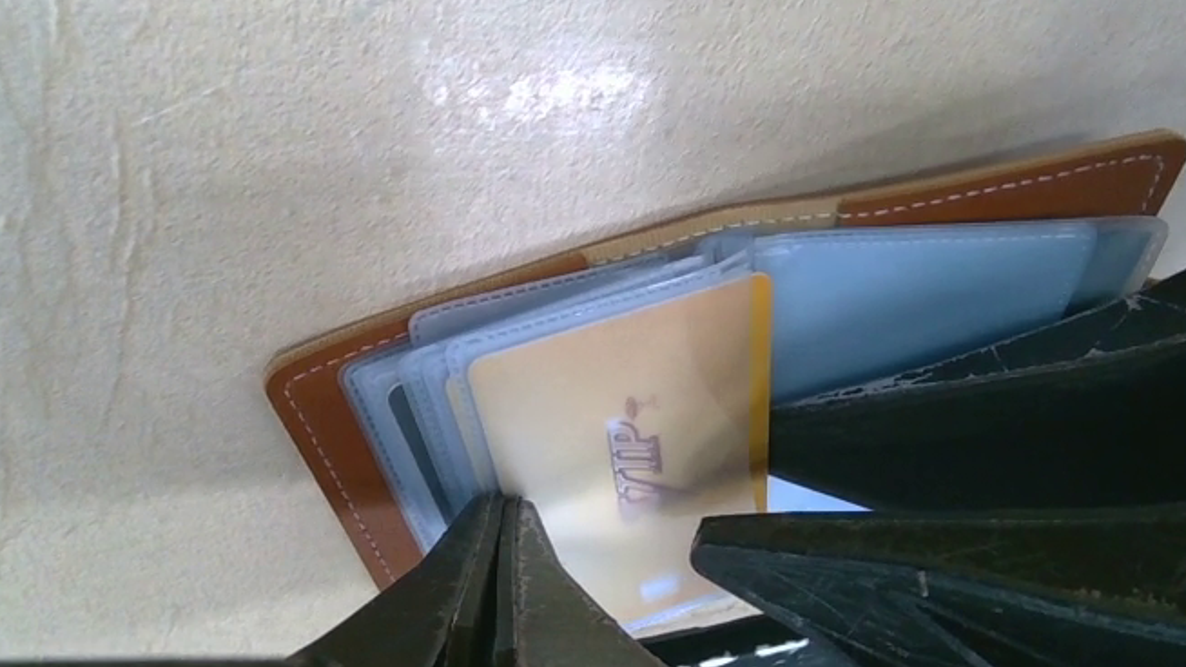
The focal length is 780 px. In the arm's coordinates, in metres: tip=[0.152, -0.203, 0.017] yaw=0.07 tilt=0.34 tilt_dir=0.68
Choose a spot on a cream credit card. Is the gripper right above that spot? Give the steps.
Cream credit card: at (624, 403)
Where the gripper would land: (485, 463)
Gap right in the picture ≈ 0.024 m
Gap up in the picture ≈ 0.021 m
Picture right, in the arm's axes = (cos(yaw), sin(yaw)) = (cos(0.07), sin(0.07)) = (0.998, 0.070)
Picture up, in the arm's axes = (-sin(yaw), cos(yaw)) = (-0.070, 0.998)
Move = gap right · picture right + gap up · picture up = 0.024 · (0.998, 0.070) + 0.021 · (-0.070, 0.998) = (0.022, 0.023) m
Target = tip + move = (0.152, -0.203) + (0.022, 0.023) = (0.174, -0.180) m
Distance to move = √(0.022² + 0.023²) = 0.032 m
Lined up (within 0.02 m)? 0.032 ≥ 0.02, so no
